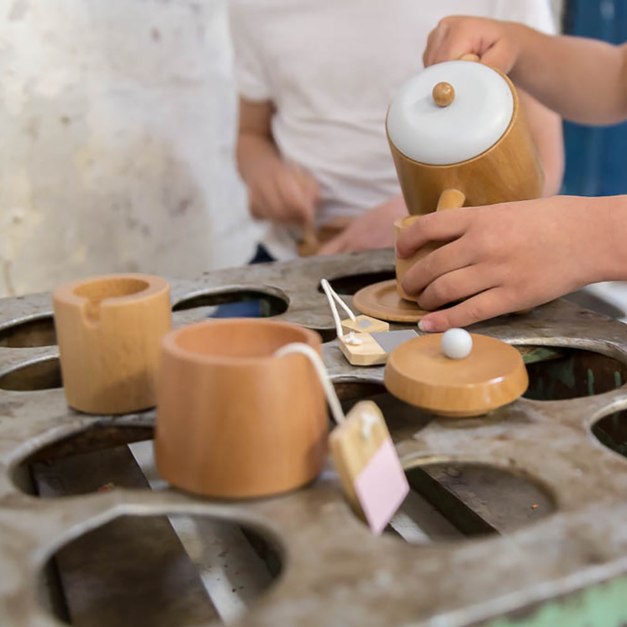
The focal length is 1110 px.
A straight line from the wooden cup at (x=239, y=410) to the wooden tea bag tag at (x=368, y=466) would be 5.1 cm long.
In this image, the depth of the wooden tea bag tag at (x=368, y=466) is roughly 40.5 cm.
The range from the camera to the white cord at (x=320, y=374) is 41.4 cm.
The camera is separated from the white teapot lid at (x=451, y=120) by 57.3 cm.
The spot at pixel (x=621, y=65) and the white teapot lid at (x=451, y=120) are 26.7 cm apart.
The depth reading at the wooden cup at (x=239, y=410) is 39.9 cm.
